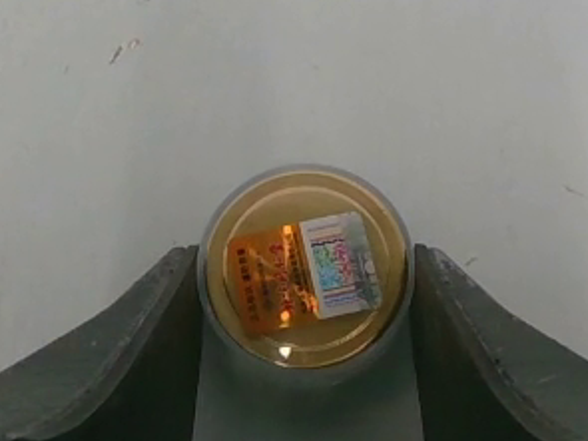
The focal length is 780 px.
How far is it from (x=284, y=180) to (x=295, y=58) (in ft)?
0.120

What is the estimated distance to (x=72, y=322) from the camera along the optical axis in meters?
0.153

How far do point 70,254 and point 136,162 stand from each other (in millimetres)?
23

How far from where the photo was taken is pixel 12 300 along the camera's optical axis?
0.154 metres

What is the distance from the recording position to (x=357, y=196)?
0.466 ft

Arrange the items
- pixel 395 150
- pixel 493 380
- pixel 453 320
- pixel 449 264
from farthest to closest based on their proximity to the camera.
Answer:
pixel 395 150
pixel 449 264
pixel 453 320
pixel 493 380

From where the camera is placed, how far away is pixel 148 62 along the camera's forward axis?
0.557ft

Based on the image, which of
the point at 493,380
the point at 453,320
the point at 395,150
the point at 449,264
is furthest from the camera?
the point at 395,150

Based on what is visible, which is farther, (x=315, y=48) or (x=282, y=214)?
(x=315, y=48)

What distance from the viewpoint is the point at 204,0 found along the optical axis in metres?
0.174

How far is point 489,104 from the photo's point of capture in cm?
16.3

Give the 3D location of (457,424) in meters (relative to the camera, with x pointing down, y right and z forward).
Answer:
(0.027, 0.022, 0.105)

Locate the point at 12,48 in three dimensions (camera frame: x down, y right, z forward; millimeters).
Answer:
(-38, -62, 172)

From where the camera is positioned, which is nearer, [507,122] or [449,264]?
[449,264]

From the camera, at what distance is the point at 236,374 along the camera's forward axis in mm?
150

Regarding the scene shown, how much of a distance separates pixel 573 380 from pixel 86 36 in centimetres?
12.9

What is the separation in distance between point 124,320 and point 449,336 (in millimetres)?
46

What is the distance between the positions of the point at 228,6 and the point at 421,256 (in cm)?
7.4

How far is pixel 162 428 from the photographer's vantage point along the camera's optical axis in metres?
0.110

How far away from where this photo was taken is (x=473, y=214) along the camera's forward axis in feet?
0.511

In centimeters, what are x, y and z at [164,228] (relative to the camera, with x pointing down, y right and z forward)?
(0.1, -2.6, 15.7)

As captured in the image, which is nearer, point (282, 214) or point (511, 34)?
point (282, 214)

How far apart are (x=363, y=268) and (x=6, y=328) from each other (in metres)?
0.070
